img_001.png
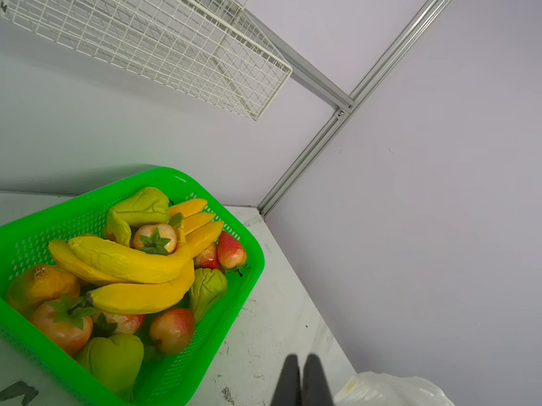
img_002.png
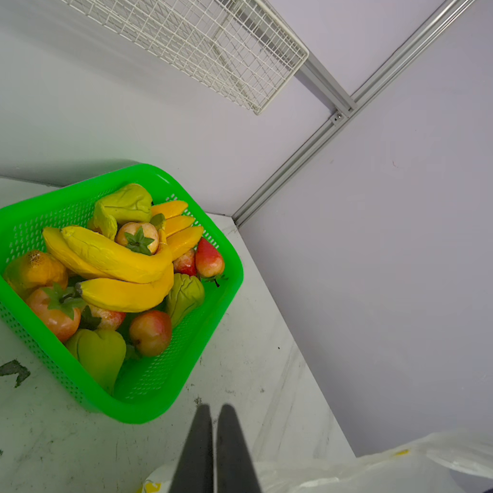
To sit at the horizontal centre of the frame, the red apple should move right.
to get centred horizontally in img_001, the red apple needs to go right.
